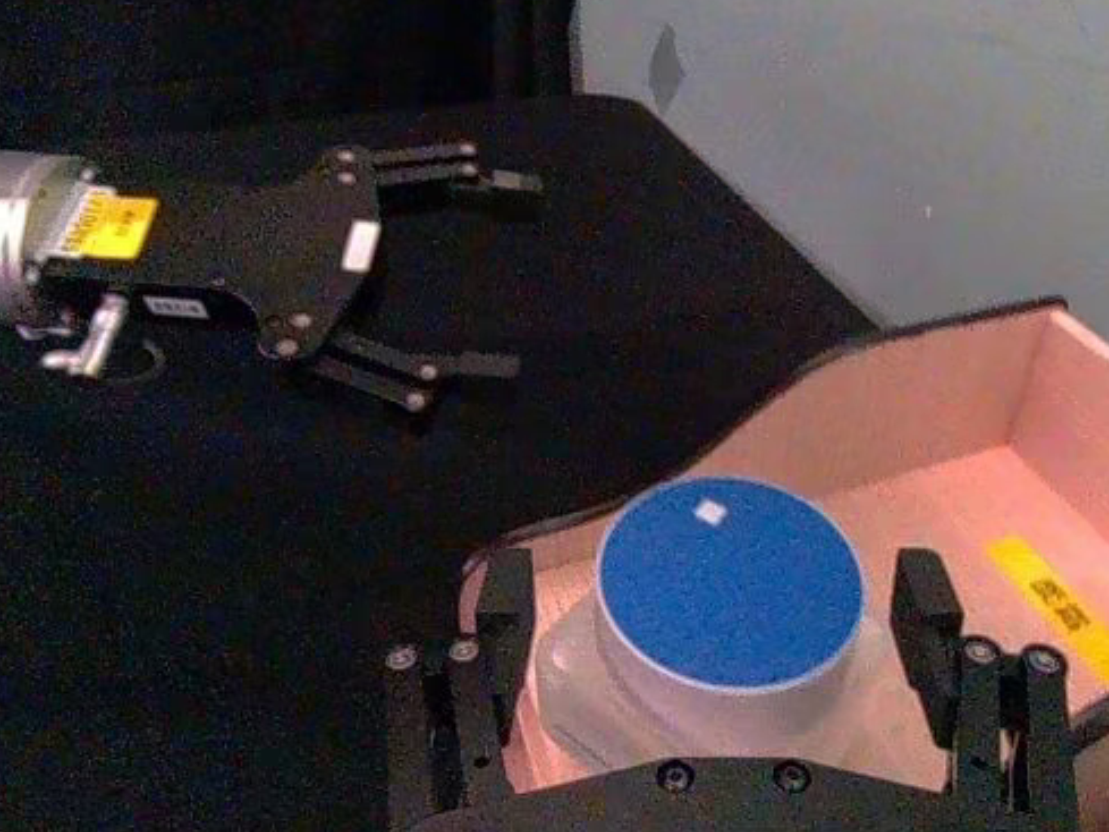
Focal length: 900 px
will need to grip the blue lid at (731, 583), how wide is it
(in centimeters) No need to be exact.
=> 4 centimeters
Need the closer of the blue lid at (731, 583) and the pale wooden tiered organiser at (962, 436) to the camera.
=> the blue lid
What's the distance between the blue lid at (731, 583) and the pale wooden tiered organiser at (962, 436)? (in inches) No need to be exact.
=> 6 inches
